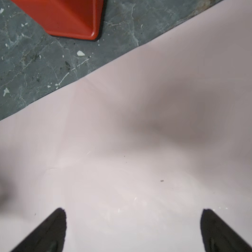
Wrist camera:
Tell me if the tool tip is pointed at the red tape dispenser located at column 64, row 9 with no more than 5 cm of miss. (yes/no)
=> No
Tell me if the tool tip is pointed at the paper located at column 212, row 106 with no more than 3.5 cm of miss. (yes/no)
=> No
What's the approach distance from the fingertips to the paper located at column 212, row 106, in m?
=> Roughly 0.063 m
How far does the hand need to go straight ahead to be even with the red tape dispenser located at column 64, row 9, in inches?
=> Roughly 3.1 in
